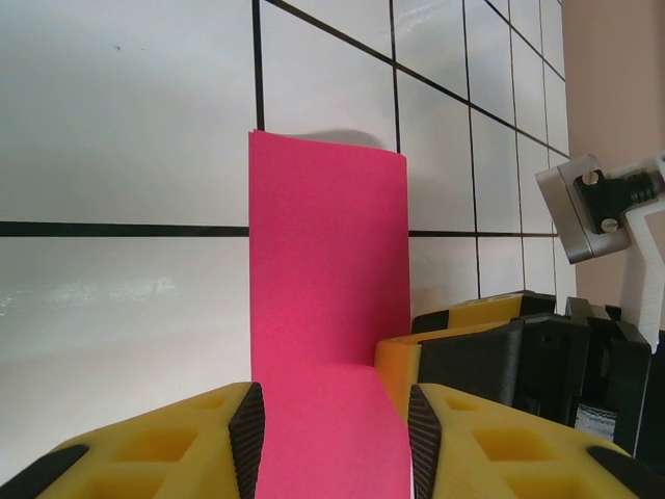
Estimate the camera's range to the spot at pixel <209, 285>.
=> Approximately 5.8 inches.
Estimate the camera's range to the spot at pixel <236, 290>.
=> Approximately 6.1 inches.
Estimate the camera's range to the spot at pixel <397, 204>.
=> Approximately 9.3 inches.
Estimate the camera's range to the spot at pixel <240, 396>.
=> Approximately 3.2 inches.
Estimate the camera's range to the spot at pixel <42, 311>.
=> Approximately 4.4 inches.
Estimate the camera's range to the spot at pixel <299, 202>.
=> Approximately 7.1 inches.
